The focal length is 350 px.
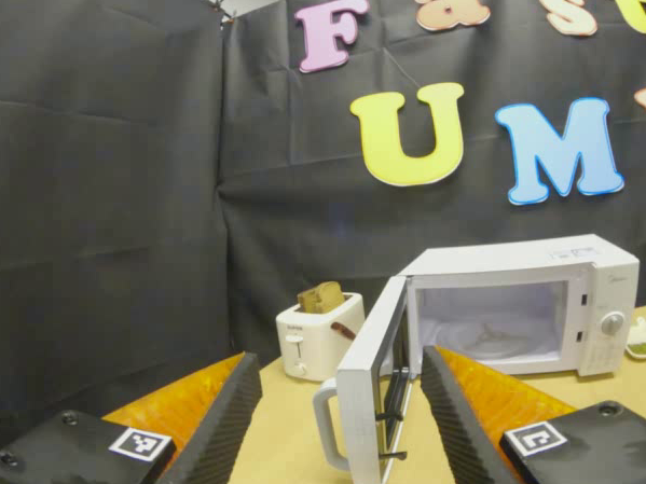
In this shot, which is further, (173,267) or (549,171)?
(173,267)

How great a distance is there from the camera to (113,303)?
790 millimetres

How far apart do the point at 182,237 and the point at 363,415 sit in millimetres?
870

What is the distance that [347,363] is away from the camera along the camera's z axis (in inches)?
12.53

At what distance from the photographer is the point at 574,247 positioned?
57.3 cm

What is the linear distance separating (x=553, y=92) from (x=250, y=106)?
1.029 metres

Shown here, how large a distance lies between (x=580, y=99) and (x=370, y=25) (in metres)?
0.778

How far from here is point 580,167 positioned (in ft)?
2.474

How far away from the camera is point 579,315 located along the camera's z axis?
0.478 meters

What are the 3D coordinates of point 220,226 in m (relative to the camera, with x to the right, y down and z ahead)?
(-0.350, -0.053, 1.139)

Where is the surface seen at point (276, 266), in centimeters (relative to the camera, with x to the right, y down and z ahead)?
(-15.1, 9.4, 111.8)

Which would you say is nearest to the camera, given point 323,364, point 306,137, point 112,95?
point 323,364

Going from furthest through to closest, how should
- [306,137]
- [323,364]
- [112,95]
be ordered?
[306,137] → [112,95] → [323,364]

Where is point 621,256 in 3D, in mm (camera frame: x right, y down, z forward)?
(503, 48, 423)

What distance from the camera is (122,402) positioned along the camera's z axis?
0.745 meters

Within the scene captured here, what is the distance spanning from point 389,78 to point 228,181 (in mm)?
670

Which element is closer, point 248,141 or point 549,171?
point 549,171

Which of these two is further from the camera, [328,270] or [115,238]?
[328,270]

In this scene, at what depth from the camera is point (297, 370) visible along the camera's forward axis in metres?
0.715

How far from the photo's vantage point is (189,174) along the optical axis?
1042 millimetres

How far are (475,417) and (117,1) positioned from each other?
54.42 inches

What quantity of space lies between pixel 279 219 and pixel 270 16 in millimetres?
974

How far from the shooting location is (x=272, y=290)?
3.721 feet
